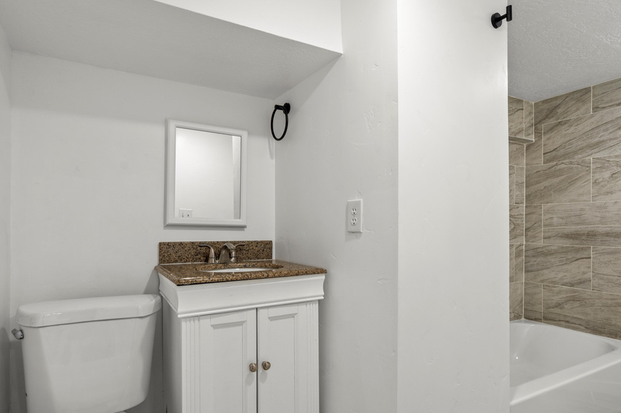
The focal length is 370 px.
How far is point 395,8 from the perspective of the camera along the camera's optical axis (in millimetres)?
1387

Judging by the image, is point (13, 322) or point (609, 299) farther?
point (609, 299)

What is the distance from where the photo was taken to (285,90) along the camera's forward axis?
2.10 meters

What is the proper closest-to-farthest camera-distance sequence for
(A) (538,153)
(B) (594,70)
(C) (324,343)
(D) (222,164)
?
(C) (324,343) → (D) (222,164) → (B) (594,70) → (A) (538,153)

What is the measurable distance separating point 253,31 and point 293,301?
3.70 ft

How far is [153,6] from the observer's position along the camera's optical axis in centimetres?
131

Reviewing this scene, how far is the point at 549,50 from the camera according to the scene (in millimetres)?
2215

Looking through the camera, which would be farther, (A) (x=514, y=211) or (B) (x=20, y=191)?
(A) (x=514, y=211)

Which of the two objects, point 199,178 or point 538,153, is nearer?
point 199,178

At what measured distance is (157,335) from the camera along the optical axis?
71.0 inches

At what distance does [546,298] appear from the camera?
2944 mm

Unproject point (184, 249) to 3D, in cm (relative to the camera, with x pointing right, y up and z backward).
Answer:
(-67, -23, -192)

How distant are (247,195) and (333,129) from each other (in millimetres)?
693

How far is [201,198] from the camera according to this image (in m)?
1.98

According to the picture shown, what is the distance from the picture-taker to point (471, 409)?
1.50m

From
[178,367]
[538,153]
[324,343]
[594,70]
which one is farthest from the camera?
[538,153]

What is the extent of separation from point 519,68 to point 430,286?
1782 millimetres

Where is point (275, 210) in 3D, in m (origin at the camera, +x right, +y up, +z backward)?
(-0.21, -0.03, -2.21)

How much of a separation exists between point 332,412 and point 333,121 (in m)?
1.33

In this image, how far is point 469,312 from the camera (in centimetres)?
152

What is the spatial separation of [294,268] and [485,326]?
0.84 metres

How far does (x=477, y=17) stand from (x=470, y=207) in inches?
31.5

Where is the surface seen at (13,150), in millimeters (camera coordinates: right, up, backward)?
(-1303, 247, -1564)
